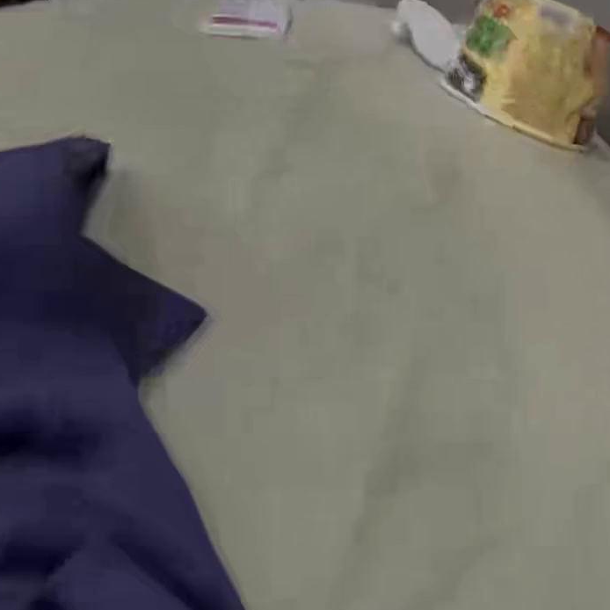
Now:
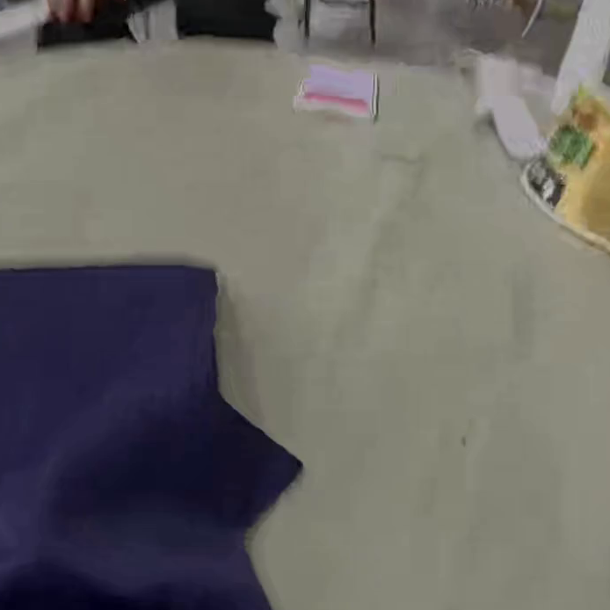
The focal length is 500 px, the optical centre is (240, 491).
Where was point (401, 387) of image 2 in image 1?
[314, 243]
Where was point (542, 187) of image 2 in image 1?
[463, 82]
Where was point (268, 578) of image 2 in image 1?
[165, 425]
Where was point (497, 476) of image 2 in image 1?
[432, 322]
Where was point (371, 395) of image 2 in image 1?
[281, 251]
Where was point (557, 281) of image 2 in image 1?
[481, 160]
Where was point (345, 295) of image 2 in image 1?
[251, 170]
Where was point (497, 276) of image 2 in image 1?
[416, 153]
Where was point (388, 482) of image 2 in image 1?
[305, 328]
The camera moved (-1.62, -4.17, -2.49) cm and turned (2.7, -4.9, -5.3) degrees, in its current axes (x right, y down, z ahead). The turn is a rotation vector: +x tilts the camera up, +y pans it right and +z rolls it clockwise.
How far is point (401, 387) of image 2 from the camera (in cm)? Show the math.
In image 1: (314, 243)
Lens distortion: too large to triangulate
Depth ≈ 21.1 cm
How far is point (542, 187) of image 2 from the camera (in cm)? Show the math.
In image 1: (463, 82)
Lens distortion: too large to triangulate
Depth ≈ 29.0 cm
